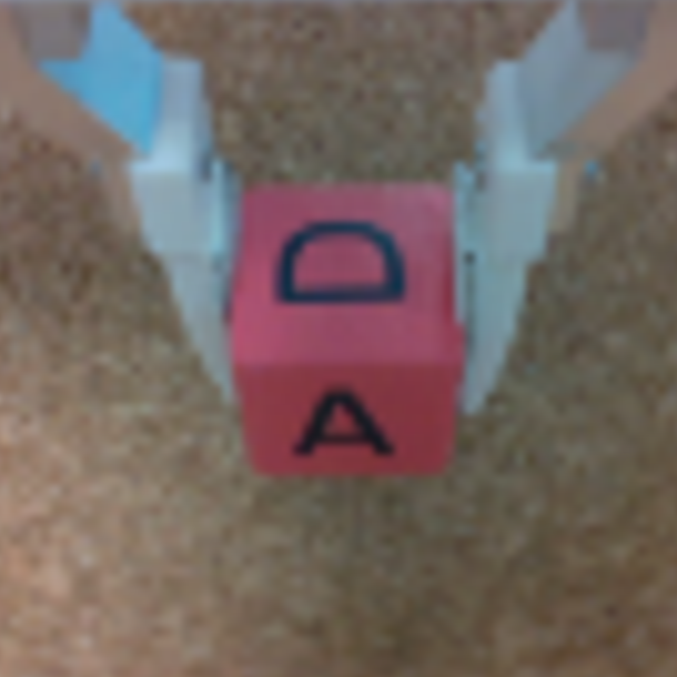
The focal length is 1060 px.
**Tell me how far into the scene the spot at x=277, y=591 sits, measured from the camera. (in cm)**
21 cm.

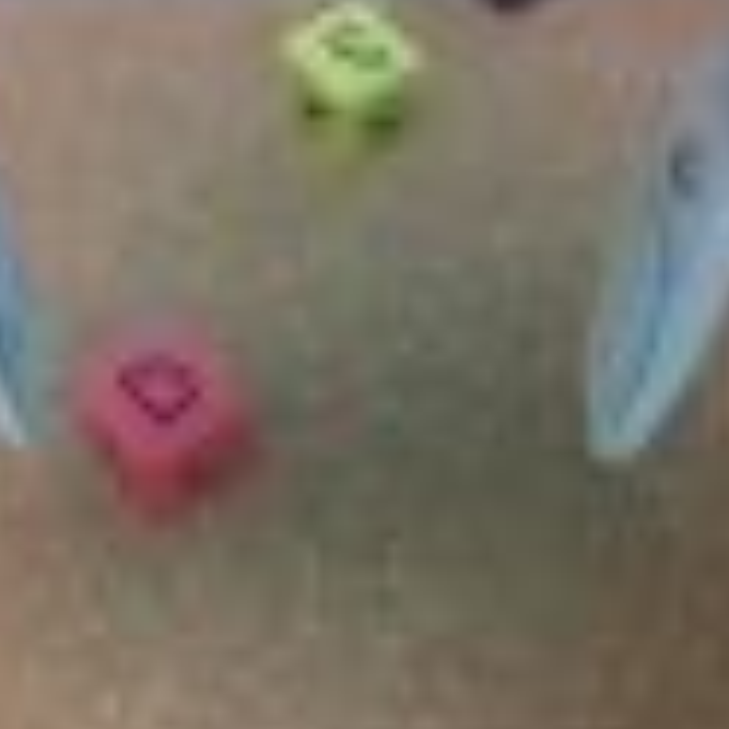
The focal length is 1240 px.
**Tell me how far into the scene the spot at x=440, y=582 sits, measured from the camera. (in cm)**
35 cm.

